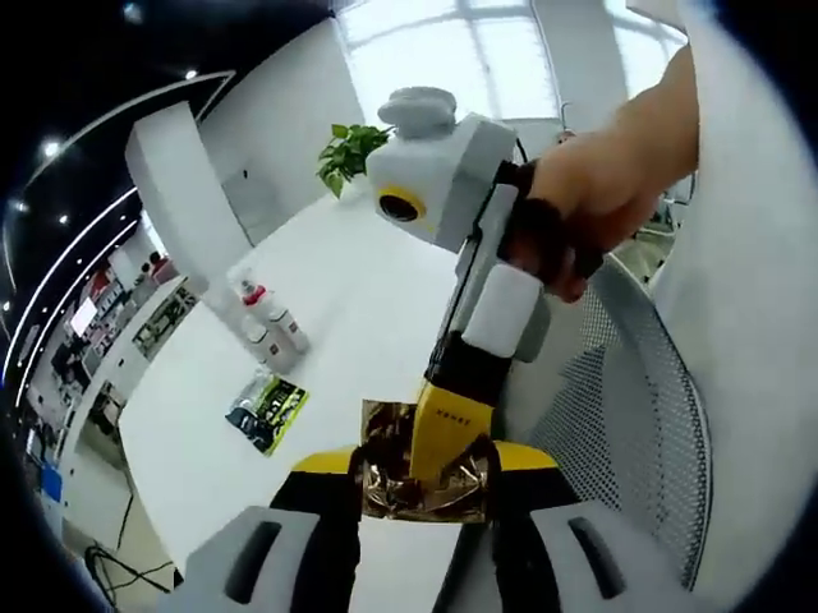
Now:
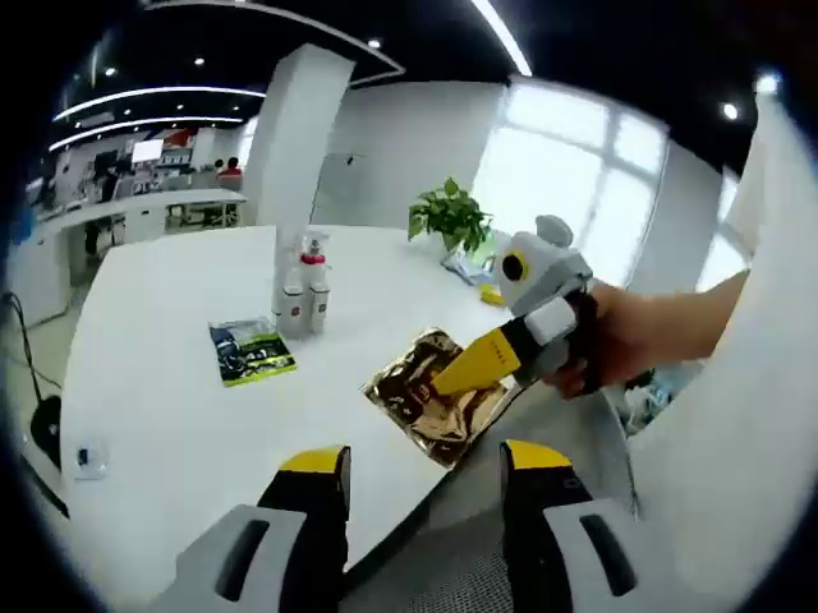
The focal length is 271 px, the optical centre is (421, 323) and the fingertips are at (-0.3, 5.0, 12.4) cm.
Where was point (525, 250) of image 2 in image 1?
[397, 178]
